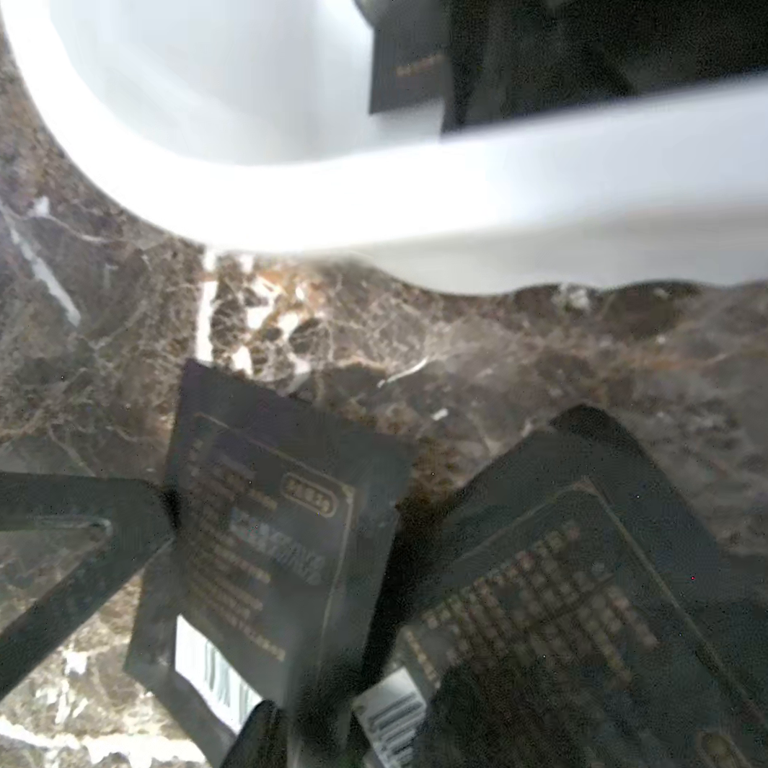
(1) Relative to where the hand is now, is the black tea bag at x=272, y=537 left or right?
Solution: left
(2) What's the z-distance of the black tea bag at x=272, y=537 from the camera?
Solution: 11.6 centimetres
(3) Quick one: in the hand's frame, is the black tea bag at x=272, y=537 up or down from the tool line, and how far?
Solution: 1.6 centimetres up
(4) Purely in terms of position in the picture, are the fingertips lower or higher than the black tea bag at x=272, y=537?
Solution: lower
